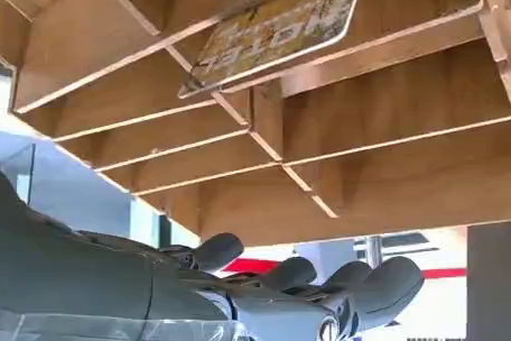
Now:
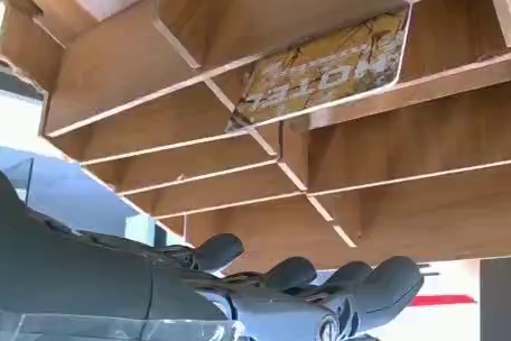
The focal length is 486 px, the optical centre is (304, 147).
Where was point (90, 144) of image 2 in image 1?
[61, 119]
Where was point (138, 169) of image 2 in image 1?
[113, 145]
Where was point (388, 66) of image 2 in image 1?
[337, 19]
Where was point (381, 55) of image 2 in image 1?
[333, 9]
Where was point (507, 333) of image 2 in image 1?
[493, 301]
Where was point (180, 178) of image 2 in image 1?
[155, 152]
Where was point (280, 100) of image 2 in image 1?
[232, 61]
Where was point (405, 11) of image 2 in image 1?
out of view
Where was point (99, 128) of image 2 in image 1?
[69, 103]
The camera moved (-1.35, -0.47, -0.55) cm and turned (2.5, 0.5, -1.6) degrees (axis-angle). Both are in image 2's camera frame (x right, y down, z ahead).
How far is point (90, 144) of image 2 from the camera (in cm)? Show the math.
In image 1: (61, 119)
Lens distortion: small
Corrected for the turn = (61, 119) rotated by (-2.5, -0.5, 1.6) degrees = (57, 133)
Parallax in x = 57 − 90 = -33 px
Pixels from centre = 57 − 304 = -247 px
Depth = (focal length × move right − pixels from centre × move ahead) / parallax = (486 × (-1.35) − (-247) × (-0.55)) / (-33) = (-656.1 − 135.85) / (-33) = -791.95 / (-33) = 24.0 cm
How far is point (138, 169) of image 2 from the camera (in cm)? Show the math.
In image 1: (113, 145)
Lens distortion: small
Corrected for the turn = (113, 145) rotated by (-2.5, -0.5, 1.6) degrees = (108, 161)
Parallax in x = 108 − 138 = -30 px
Pixels from centre = 108 − 304 = -196 px
Depth = (focal length × move right − pixels from centre × move ahead) / parallax = (486 × (-1.35) − (-196) × (-0.55)) / (-30) = (-656.1 − 107.8) / (-30) = -763.9 / (-30) = 25.5 cm
